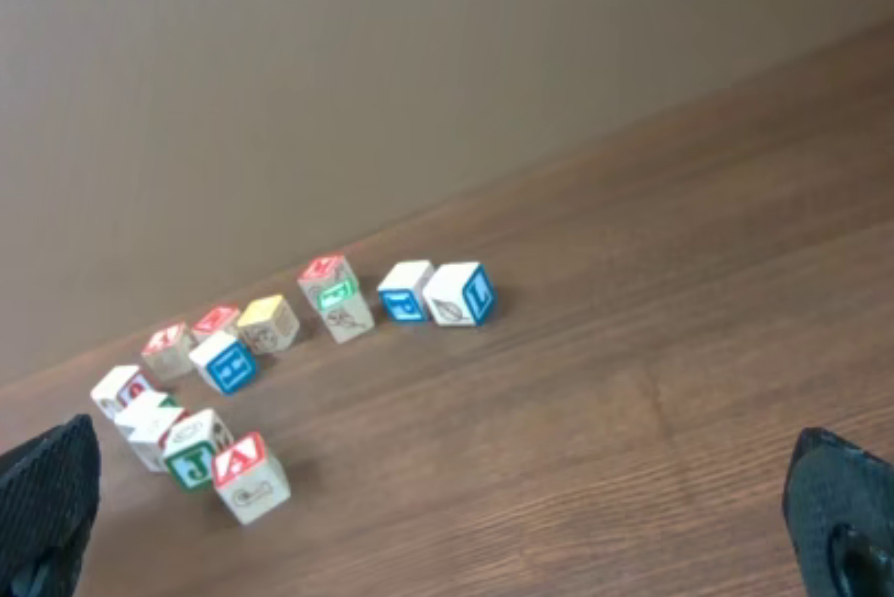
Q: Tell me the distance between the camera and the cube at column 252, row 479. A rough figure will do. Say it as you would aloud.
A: fifteen inches
